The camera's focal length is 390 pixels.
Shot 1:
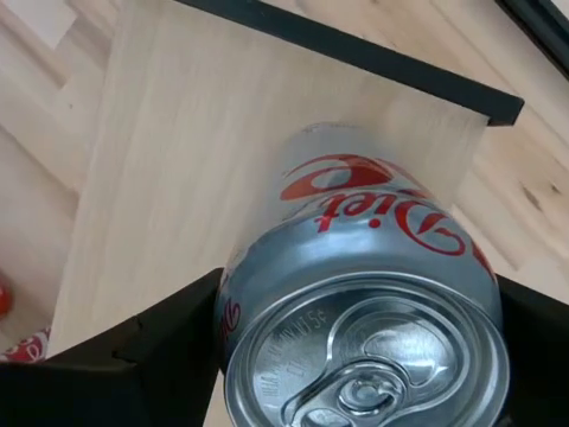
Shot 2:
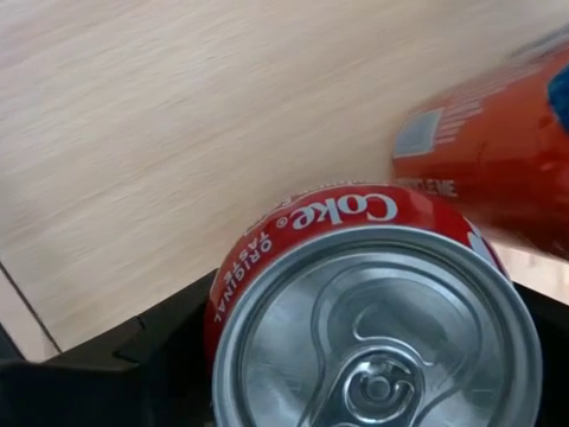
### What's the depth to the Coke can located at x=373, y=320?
It's about 6.8 centimeters away.

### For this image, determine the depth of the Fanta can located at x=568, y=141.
Depth: 7.3 centimeters.

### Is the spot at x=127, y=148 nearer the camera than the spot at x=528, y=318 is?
No

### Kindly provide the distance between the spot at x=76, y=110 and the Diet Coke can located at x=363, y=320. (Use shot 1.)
My estimate is 39.2 centimeters.

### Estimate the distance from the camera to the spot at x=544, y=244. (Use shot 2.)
8.9 centimeters.

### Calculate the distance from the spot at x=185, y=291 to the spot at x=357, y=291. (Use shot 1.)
The distance is about 4.1 centimeters.

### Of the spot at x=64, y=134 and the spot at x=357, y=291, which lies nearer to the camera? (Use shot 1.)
The spot at x=357, y=291, by the look of it.

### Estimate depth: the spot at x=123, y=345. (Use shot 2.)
I'd estimate 6.5 centimeters.

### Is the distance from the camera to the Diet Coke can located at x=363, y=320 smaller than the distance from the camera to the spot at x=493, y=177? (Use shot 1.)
Yes

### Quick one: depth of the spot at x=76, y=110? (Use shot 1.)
Maybe 38.2 centimeters.

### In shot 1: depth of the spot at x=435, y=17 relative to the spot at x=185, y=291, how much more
Roughly 21.4 centimeters.

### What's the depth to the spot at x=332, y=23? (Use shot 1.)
32.2 centimeters.

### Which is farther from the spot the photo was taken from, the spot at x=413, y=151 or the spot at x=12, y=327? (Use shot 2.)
The spot at x=12, y=327 lies farther out.

